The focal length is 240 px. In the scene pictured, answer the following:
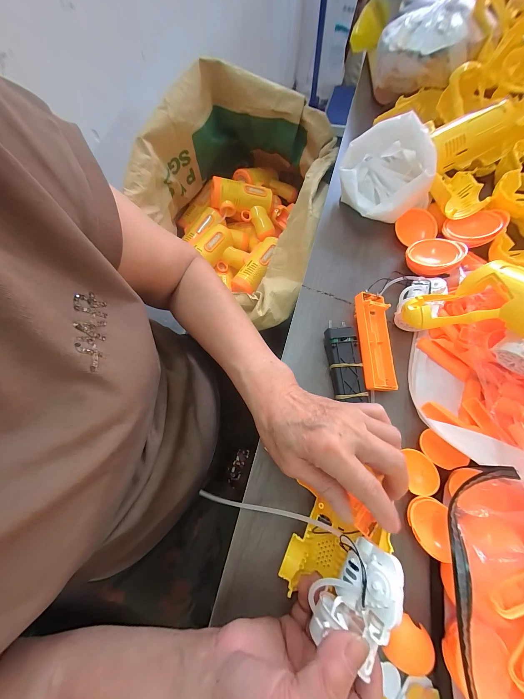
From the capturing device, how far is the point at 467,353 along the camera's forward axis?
249 mm

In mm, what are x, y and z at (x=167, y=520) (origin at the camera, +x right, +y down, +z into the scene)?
(-118, 212, 301)

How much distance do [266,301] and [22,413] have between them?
0.886ft

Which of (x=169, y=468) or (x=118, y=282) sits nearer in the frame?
(x=118, y=282)

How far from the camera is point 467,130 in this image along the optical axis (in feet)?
1.056

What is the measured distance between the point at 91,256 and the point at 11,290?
0.172 feet

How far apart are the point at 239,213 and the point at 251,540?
1.937ft

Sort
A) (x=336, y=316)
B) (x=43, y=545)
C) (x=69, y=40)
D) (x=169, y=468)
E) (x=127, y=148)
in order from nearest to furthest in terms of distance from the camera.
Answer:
(x=43, y=545), (x=169, y=468), (x=336, y=316), (x=69, y=40), (x=127, y=148)

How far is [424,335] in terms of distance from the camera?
284mm

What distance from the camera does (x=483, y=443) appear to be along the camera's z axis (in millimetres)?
222

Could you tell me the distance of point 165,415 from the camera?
267mm

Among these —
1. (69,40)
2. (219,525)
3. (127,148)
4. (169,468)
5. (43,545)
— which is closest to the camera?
(43,545)

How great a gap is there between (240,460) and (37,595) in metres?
0.330

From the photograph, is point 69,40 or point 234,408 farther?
point 69,40

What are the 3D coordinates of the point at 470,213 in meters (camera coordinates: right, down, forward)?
(0.274, -0.178, 0.318)

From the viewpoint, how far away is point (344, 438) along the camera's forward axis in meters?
0.171

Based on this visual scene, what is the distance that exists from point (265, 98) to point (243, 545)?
0.695 meters

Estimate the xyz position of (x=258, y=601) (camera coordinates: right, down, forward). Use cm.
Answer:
(-0.3, 21.6, 20.7)

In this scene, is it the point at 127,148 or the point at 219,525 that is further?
the point at 127,148

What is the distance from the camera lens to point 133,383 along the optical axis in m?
0.190

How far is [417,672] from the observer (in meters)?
0.190

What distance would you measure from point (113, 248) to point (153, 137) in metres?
0.358

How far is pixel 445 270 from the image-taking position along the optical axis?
0.284 metres
